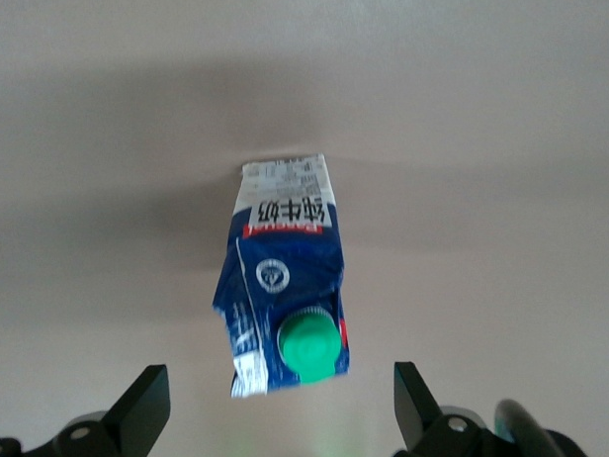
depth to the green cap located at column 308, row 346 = 18 cm
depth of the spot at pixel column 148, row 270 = 40 cm
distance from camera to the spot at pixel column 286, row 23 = 30 cm
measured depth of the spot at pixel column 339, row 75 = 32 cm
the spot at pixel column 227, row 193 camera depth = 37 cm
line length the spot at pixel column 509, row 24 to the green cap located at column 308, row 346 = 30 cm
